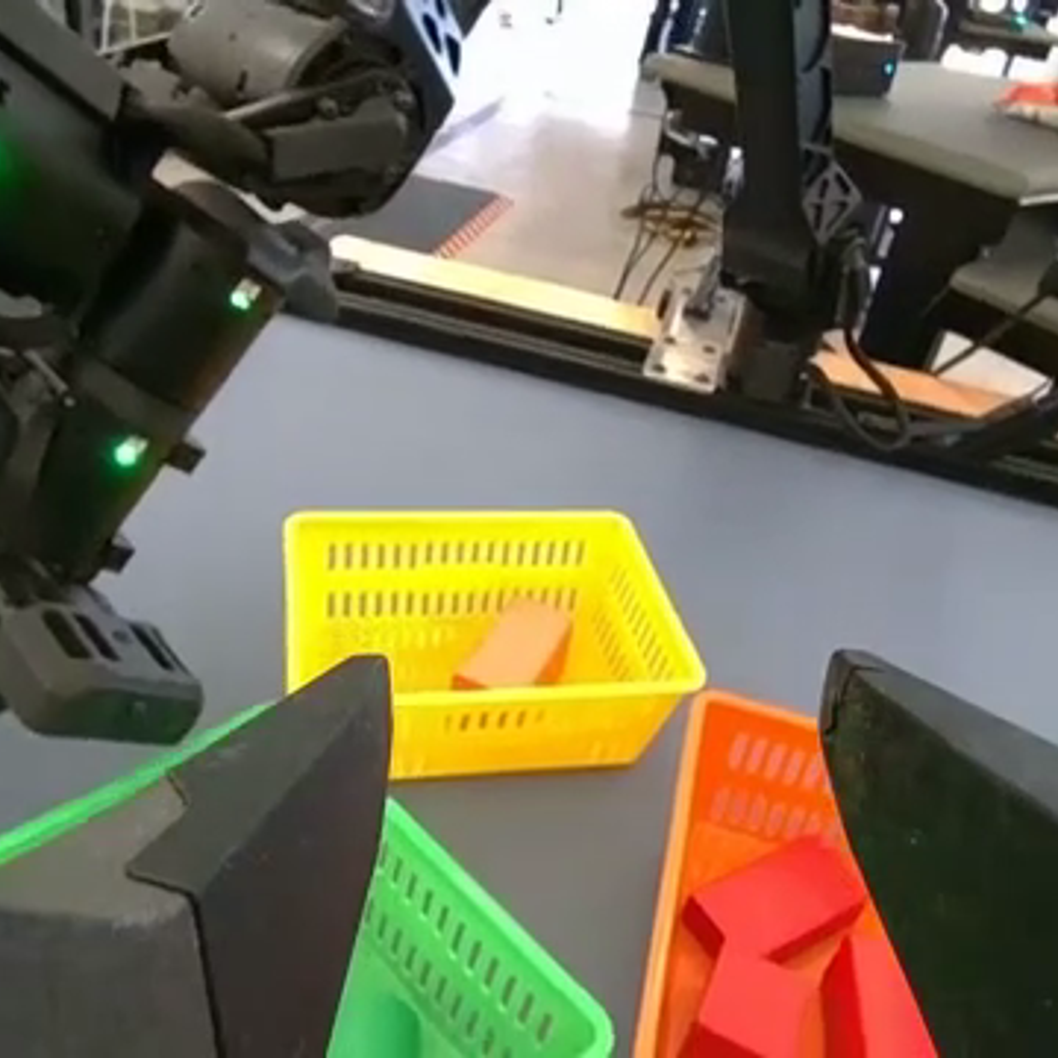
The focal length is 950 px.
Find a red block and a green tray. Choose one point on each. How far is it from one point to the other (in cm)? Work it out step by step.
Red block: pixel (789, 897), depth ≈ 32.8 cm
Green tray: pixel (456, 994), depth ≈ 28.5 cm
Difference in the image plane ≈ 11.3 cm
Depth difference = 32.8 - 28.5 = 4.3 cm
Straight-line distance = √(difference in the image plane² + depth difference²) = √(11.3² + 4.3²) = 12.1 cm
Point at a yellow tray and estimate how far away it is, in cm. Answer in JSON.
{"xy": [404, 577], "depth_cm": 42.8}
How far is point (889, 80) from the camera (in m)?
0.951
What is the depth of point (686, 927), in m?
0.331
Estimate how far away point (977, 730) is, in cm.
8.0
